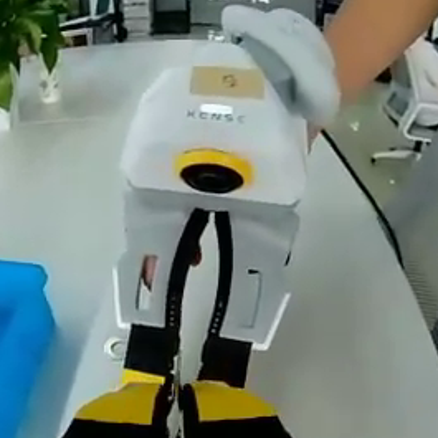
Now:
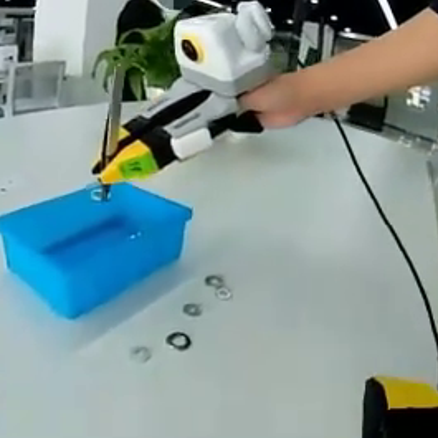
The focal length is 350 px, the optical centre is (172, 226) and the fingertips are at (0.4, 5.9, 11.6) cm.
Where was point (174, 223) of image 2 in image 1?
[30, 297]
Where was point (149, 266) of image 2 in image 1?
[29, 374]
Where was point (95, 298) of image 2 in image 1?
out of view
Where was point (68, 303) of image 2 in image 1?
out of view
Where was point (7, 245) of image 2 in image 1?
out of view
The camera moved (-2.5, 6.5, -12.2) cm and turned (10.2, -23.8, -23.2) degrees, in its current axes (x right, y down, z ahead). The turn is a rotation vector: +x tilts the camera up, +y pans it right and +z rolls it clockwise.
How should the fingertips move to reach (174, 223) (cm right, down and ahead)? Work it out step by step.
Match in image 1: (30, 297)
Lens distortion: significant, but it mostly cancels in the depth
With the camera's turn undone = (30, 297) rotated by (-10.2, 23.8, 23.2) degrees = (149, 323)
Parallax in y = 323 - 223 = 100 px
Pixels from centre = 323 - 226 = 97 px
Depth = (focal length * move down - pixels from centre * move ahead) / parallax = (350 * 6.5 - 97 * (-12.2)) / 100 = (2275 - (-1183.4)) / 100 = 3458.4 / 100 = 34.6 cm
Right of the camera = (x - centre x) * depth / focal length = (174 - 172) * 34.6 / 350 = 0.2 cm
Down from the camera = (y - centre y) * depth / focal length = (223 - 226) * 34.6 / 350 = -0.3 cm
Offset = (right, down, depth) - fingertips = (0.2, -0.3, 34.6) - (0.4, 5.9, 11.6) = (-0.2, -6.2, 23.0) cm
Is that point where the fingertips would close? no
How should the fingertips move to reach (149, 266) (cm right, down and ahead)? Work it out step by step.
Match in image 1: (29, 374)
Lens distortion: significant, but it mostly cancels in the depth
With the camera's turn undone = (29, 374) rotated by (-10.2, 23.8, 23.2) degrees = (117, 391)
Parallax in y = 391 - 266 = 125 px
Pixels from centre = 391 - 226 = 165 px
Depth = (focal length * move down - pixels from centre * move ahead) / parallax = (350 * 6.5 - 165 * (-12.2)) / 125 = (2275 - (-2013)) / 125 = 4288 / 125 = 34.3 cm
Right of the camera = (x - centre x) * depth / focal length = (149 - 172) * 34.3 / 350 = -2.3 cm
Down from the camera = (y - centre y) * depth / focal length = (266 - 226) * 34.3 / 350 = 3.9 cm
Offset = (right, down, depth) - fingertips = (-2.3, 3.9, 34.3) - (0.4, 5.9, 11.6) = (-2.7, -2.0, 22.7) cm
Is that point where the fingertips would close? no
